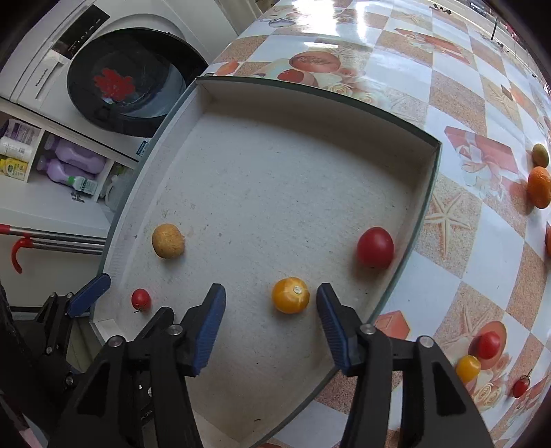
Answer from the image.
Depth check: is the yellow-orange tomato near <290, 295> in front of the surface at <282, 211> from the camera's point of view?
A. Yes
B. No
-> A
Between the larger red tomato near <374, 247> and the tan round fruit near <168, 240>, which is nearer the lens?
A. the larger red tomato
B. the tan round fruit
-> A
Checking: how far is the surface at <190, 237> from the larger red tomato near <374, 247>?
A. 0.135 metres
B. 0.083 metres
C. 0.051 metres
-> A
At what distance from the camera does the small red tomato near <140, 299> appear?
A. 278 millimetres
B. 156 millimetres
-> B
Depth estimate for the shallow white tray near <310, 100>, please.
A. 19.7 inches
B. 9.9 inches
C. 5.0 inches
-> C
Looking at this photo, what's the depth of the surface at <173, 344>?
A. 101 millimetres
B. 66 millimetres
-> B
